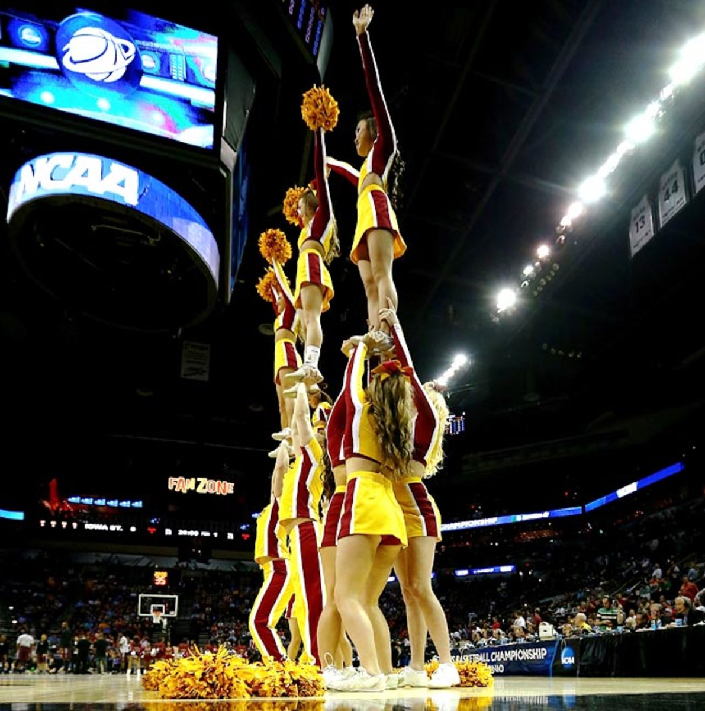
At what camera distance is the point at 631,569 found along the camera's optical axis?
2047cm

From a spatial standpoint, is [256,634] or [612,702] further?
[256,634]

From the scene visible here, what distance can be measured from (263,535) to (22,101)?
4.36 metres

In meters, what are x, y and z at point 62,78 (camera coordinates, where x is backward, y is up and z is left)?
(-6.34, 2.51, 2.64)

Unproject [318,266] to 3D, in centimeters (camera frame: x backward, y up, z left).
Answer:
(-530, 67, 26)

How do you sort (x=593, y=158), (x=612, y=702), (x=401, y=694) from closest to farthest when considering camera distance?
(x=612, y=702) < (x=401, y=694) < (x=593, y=158)

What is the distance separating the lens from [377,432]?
3160 millimetres

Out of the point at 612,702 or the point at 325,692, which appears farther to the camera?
the point at 325,692

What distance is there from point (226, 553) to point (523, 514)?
46.2 ft

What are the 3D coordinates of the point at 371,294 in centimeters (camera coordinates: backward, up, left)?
(-438, 38, -12)

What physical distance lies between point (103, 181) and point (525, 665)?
854 centimetres

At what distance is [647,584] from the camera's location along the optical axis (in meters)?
17.3

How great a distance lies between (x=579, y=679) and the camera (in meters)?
6.80

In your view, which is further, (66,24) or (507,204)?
(507,204)

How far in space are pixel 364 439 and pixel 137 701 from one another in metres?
1.36

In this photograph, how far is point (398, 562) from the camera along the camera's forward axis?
3.56m

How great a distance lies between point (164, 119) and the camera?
6621 mm

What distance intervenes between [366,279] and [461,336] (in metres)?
10.5

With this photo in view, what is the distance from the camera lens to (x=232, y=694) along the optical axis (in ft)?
8.89

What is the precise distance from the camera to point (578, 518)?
2706 cm

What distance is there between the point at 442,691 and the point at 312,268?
312 cm

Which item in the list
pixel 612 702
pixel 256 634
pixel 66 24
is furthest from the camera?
pixel 66 24

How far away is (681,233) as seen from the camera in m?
11.1
